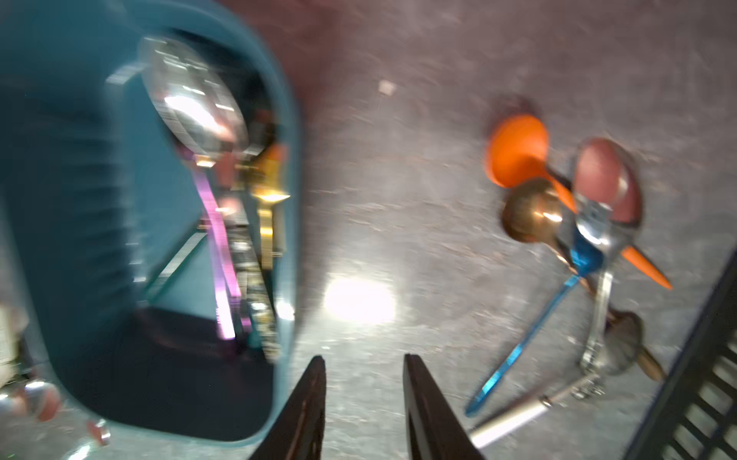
gripper to the orange plastic spoon at (517, 153): go left or go right?
right

Suppose you drive the end effector forward by 19 cm. Would you still come up short of the orange plastic spoon at (517, 153)?
no

